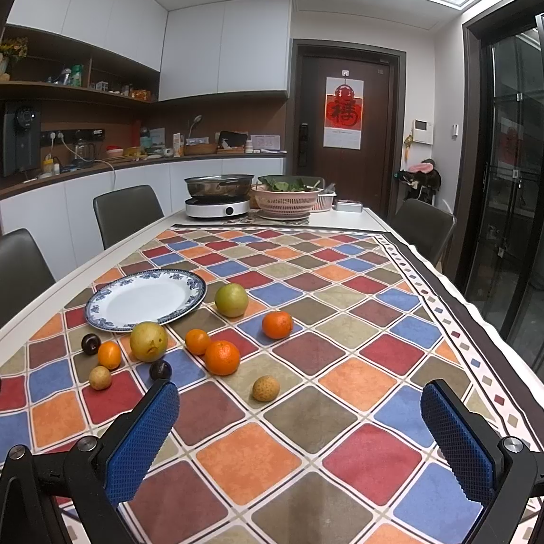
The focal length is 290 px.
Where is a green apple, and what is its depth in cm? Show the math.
Pixel: (231, 300)
Endpoints: (215, 293), (247, 307)
Size in pixels = √((247 − 215)² + (307 − 293)²) = 35 px
True size ≈ 4.9 cm
Distance = focal length × true size / size in pixels = 290 × 4.9 / 35 = 40.6 cm
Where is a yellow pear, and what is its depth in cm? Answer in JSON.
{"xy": [147, 341], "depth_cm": 29.8}
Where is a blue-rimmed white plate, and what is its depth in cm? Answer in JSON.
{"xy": [146, 298], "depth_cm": 45.5}
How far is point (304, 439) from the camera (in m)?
0.24
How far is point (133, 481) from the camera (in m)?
0.06
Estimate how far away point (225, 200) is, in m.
0.97
